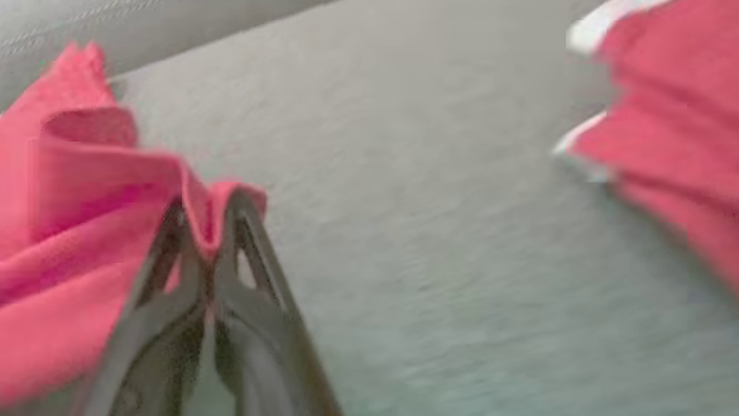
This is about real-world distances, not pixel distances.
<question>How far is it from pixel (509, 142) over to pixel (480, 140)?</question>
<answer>About 0.8cm.</answer>
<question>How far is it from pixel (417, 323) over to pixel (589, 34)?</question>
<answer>About 9.5cm.</answer>
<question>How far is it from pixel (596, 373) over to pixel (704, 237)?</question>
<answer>About 3.7cm.</answer>
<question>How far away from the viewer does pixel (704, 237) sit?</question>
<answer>About 15.3cm.</answer>
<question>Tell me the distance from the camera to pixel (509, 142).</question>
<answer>About 21.0cm.</answer>
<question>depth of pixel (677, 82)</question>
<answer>About 17.1cm.</answer>
